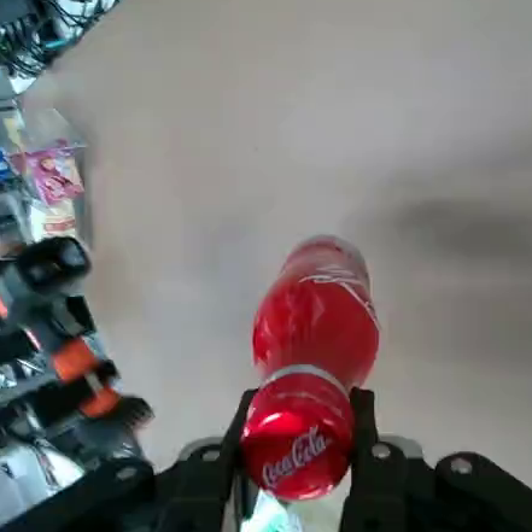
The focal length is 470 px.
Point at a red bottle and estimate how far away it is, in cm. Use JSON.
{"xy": [317, 340], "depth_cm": 16.4}
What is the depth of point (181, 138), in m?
0.784
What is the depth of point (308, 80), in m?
0.570
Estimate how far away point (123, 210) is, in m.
1.011
